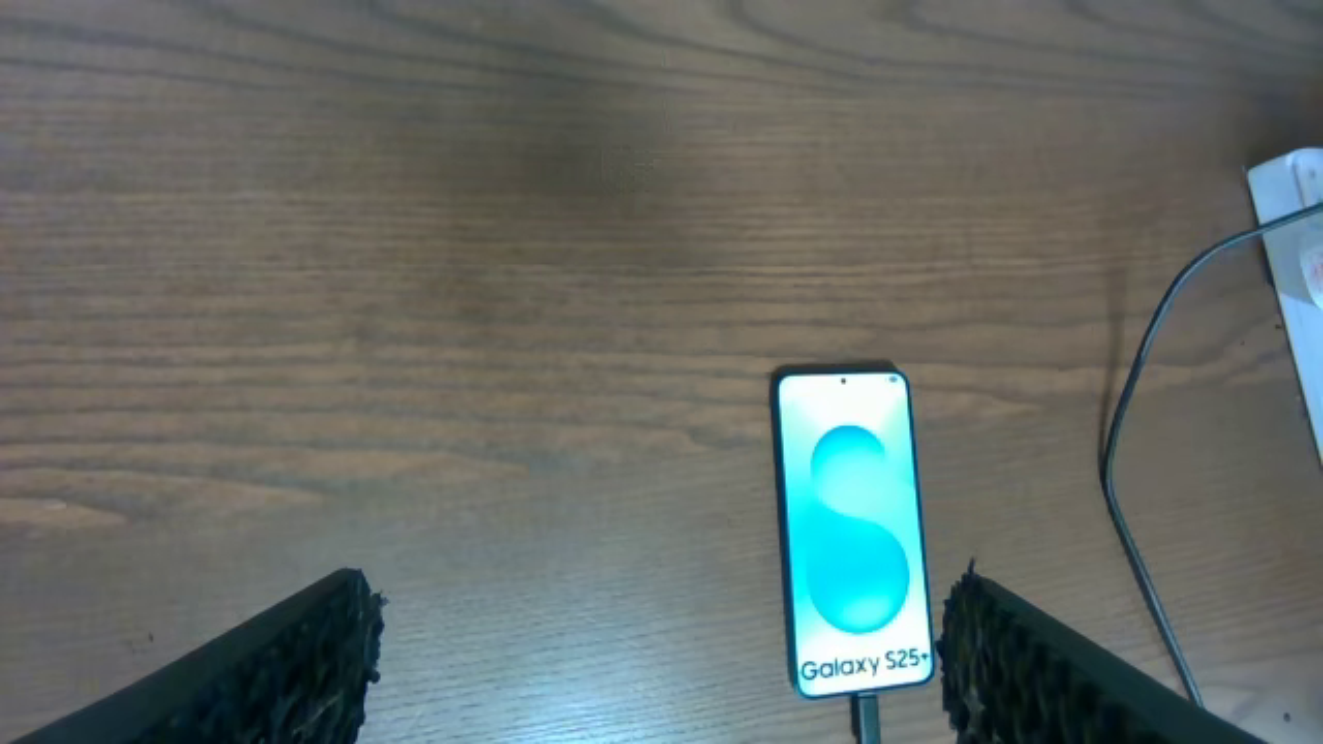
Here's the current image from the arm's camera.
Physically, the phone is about 6.2 inches in length.
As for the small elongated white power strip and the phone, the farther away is the small elongated white power strip.
